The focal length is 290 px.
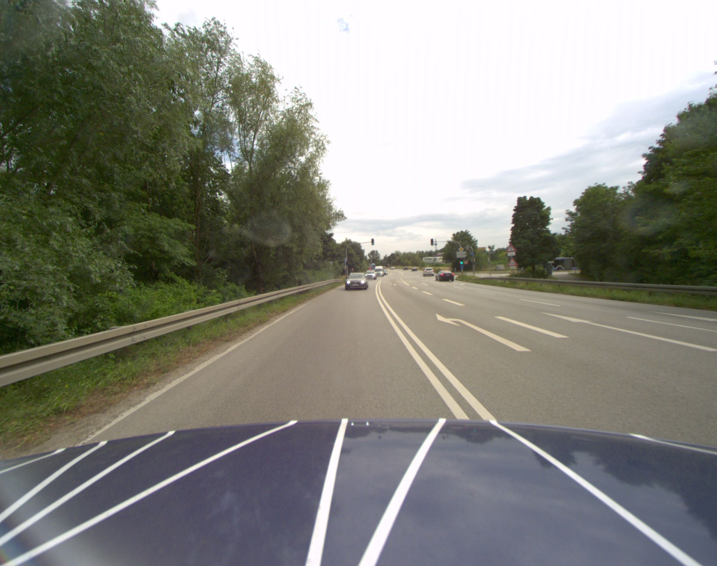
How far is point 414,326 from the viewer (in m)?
8.64

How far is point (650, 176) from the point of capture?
29.0 m

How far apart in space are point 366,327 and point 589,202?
3815 centimetres

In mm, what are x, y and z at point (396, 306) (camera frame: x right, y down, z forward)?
(1731, 1072, 13626)

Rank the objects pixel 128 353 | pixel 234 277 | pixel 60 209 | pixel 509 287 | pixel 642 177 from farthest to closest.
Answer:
pixel 642 177 > pixel 509 287 > pixel 234 277 > pixel 60 209 > pixel 128 353

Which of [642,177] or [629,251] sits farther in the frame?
[642,177]

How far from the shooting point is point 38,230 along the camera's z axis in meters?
5.68

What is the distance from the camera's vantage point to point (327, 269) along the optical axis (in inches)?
1643

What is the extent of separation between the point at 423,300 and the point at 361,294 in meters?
5.61

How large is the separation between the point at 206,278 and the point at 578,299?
2080cm

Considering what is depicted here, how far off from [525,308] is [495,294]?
7341mm

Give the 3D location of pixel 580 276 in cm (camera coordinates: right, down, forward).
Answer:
(3119, -95, 4225)

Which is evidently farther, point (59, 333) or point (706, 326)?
point (706, 326)

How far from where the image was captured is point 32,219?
587cm

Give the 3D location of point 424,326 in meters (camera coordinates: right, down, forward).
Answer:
(1.90, 1.28, 8.62)

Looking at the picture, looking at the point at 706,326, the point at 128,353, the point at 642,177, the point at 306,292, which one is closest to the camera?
the point at 128,353

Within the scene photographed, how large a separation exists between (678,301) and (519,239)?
1157 inches

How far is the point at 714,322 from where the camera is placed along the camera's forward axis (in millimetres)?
9075

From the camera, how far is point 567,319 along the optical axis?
381 inches

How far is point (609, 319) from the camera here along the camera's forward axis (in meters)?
9.62

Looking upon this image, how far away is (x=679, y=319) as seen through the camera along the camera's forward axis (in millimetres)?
9571

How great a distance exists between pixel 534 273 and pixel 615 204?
10920 millimetres

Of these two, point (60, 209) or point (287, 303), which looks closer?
point (60, 209)
